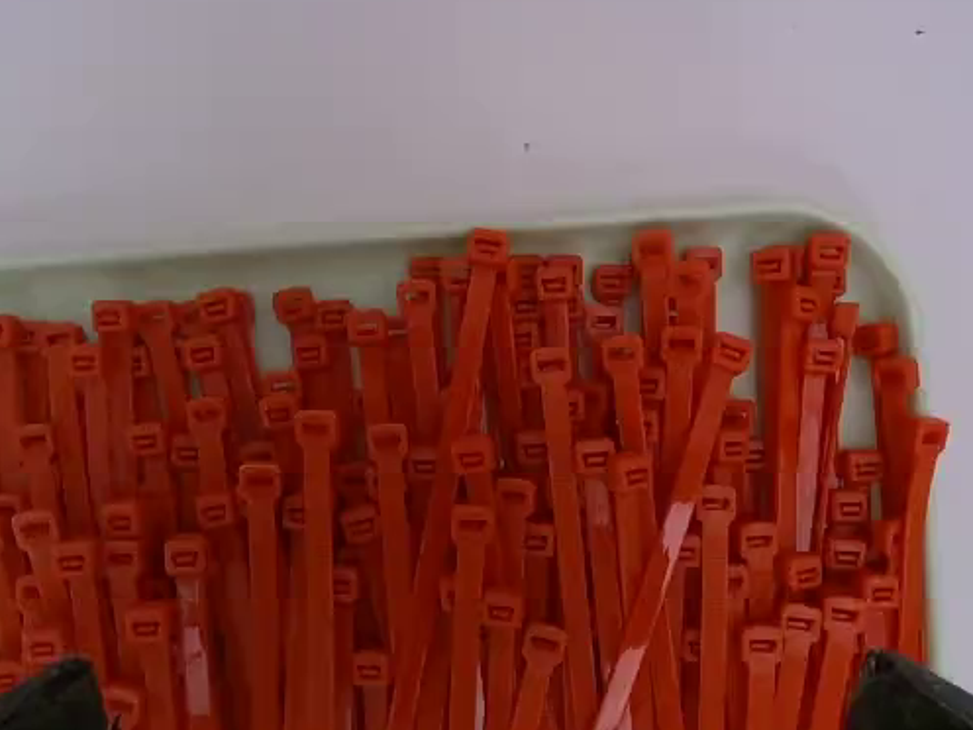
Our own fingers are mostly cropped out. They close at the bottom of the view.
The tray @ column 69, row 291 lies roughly 15.6 cm from the fingertips.
